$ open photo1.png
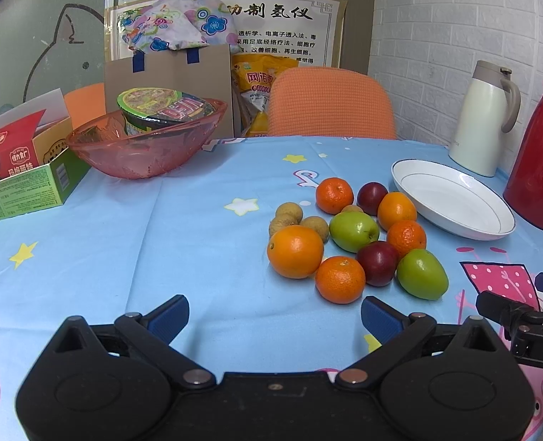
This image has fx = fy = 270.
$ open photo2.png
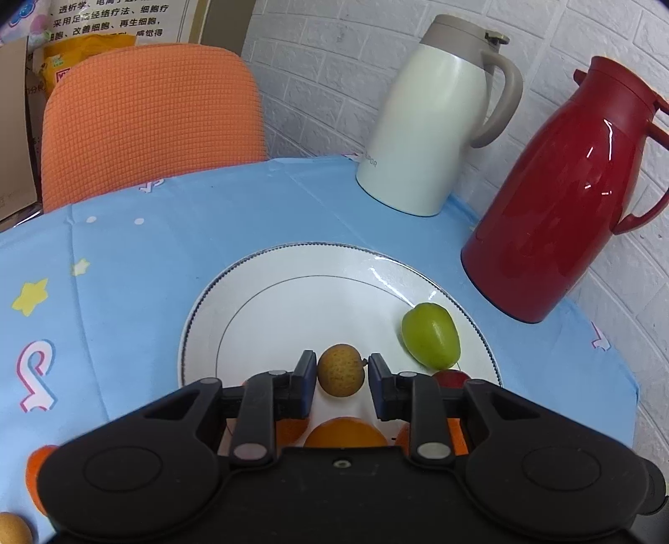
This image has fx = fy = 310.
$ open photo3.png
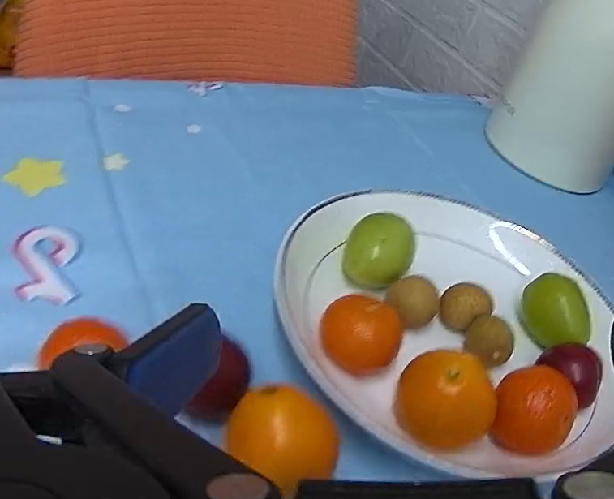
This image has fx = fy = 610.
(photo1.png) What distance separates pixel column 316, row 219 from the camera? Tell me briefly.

It's 9.5 inches away.

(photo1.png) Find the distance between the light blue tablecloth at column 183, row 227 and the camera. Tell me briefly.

That's 10.4 inches.

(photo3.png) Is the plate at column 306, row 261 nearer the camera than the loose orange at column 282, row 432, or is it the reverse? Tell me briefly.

It looks like the loose orange is nearer.

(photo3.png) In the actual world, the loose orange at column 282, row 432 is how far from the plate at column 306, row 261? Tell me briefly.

It's about 4.7 inches.

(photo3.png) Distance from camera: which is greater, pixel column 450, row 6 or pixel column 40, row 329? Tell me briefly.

Pixel column 450, row 6 is deeper.

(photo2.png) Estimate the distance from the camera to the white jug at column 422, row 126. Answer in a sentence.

The white jug at column 422, row 126 sits about 12.0 inches away.

